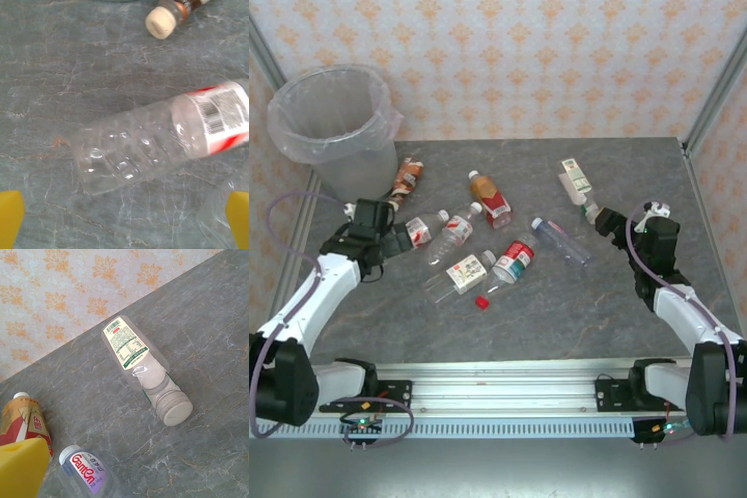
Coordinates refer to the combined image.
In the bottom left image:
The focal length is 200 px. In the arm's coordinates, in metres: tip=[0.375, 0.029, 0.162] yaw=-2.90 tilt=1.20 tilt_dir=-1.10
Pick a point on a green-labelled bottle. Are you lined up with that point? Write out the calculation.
Green-labelled bottle: at (146, 368)
Where the gripper would land if lowered vertically: (227, 492)
Offset right in the image ≈ -0.054 m
Offset up in the image ≈ 0.134 m
Image right, in the arm's axes = (cos(yaw), sin(yaw)) = (cos(-2.90), sin(-2.90)) = (-0.971, -0.239)
Image up, in the arm's axes = (-sin(yaw), cos(yaw)) = (0.239, -0.971)
Move = offset right × image right + offset up × image up = -0.054 × (-0.971, -0.239) + 0.134 × (0.239, -0.971) = (0.084, -0.117) m
Target = tip + move = (0.375, 0.029) + (0.084, -0.117) = (0.459, -0.088) m
Distance to move = √(0.084² + (-0.117)²) = 0.144 m
Lined up (within 0.02 m)? 0.144 ≥ 0.02, so no
